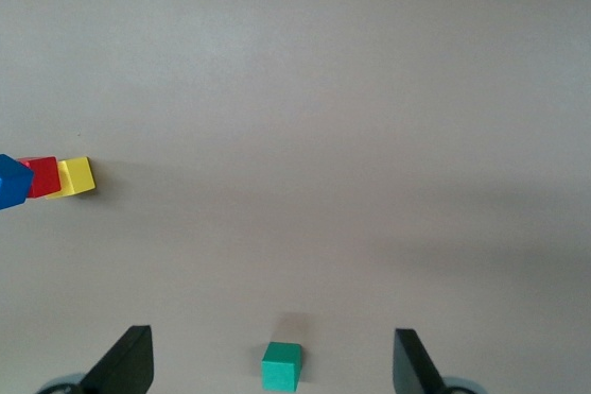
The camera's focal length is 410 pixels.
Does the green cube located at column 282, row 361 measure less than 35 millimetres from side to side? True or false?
False.
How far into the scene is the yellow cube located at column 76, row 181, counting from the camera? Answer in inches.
Roughly 23.2 inches.
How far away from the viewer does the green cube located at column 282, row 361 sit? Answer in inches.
Roughly 23.3 inches.
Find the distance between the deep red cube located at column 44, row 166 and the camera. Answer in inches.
Roughly 21.7 inches.
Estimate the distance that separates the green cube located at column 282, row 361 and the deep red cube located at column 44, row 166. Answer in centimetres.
Roughly 42.9 centimetres.
